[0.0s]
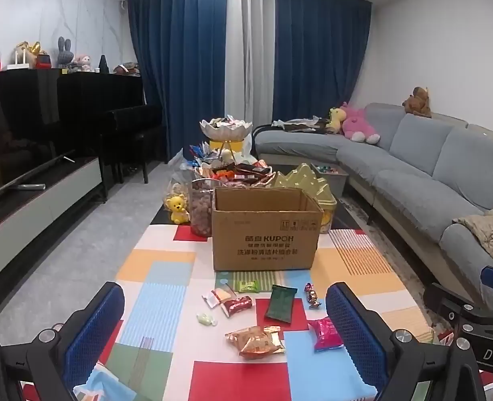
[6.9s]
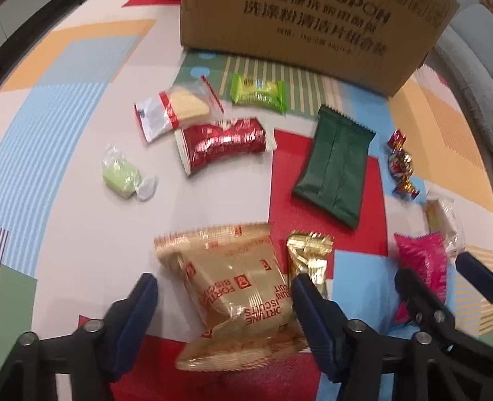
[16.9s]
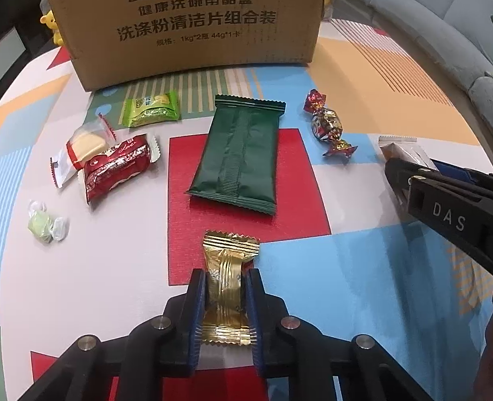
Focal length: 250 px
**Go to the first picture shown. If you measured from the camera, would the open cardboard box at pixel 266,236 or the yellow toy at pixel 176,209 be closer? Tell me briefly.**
The nearer one is the open cardboard box.

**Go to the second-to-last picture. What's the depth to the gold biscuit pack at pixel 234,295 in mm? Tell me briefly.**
I'd estimate 96 millimeters.

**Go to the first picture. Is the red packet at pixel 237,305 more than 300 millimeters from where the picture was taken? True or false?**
True

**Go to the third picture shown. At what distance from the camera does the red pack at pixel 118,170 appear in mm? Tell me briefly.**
About 140 millimeters.

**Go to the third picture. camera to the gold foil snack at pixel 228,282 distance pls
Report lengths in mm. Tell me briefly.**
That's 116 millimeters.

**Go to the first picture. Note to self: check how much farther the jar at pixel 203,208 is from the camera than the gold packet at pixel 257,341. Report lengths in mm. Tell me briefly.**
Roughly 314 millimeters farther from the camera.

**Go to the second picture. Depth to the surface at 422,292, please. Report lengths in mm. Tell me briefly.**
Estimated at 105 millimeters.

